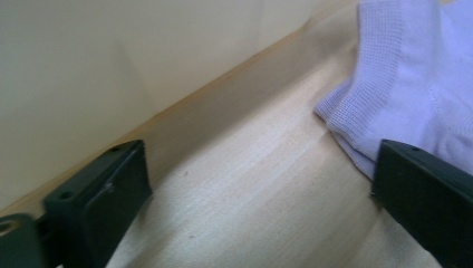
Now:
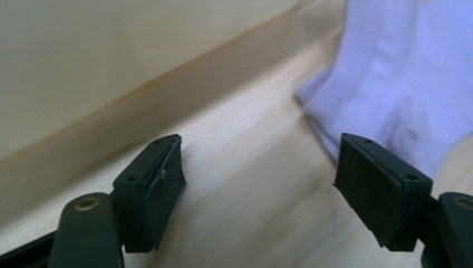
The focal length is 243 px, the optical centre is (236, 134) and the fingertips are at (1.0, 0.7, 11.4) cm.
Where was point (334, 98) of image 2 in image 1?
[359, 109]
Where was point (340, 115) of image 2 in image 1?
[370, 127]
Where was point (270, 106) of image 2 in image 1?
[291, 127]
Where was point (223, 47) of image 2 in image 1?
[234, 72]
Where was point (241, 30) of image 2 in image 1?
[251, 54]
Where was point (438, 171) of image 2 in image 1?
out of view
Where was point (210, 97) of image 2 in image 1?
[224, 124]
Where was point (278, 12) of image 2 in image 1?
[287, 33]
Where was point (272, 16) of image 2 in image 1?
[282, 36]
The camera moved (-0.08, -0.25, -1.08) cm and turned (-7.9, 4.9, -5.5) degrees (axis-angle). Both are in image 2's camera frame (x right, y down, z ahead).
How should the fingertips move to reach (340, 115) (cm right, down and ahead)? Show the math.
In image 1: (370, 127)
Lens distortion: small
Corrected for the turn = (370, 127) rotated by (7.9, -4.9, 5.5) degrees = (347, 106)
Disparity in y = 106 - 115 = -9 px, too small to triangulate
Depth ~ 12.5 cm
Right of the camera = (x - centre x) * depth / focal length = (340 - 236) * 12.5 / 243 = 5.3 cm
Down from the camera = (y - centre y) * depth / focal length = (115 - 134) * 12.5 / 243 = -1.0 cm
From the fingertips = (right, down, depth) - fingertips = (5.3, -1.0, 12.5) - (1.0, 0.7, 11.4) = (4.3, -1.7, 1.1) cm
Between the fingers? no
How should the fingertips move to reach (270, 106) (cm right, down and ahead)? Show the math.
In image 1: (291, 127)
Lens distortion: small
Corrected for the turn = (291, 127) rotated by (7.9, -4.9, 5.5) degrees = (272, 98)
Disparity in y = 98 - 106 = -8 px, too small to triangulate
Depth ~ 12.2 cm
Right of the camera = (x - centre x) * depth / focal length = (270 - 236) * 12.2 / 243 = 1.7 cm
Down from the camera = (y - centre y) * depth / focal length = (106 - 134) * 12.2 / 243 = -1.4 cm
From the fingertips = (right, down, depth) - fingertips = (1.7, -1.4, 12.2) - (1.0, 0.7, 11.4) = (0.7, -2.1, 0.8) cm
Between the fingers? maybe
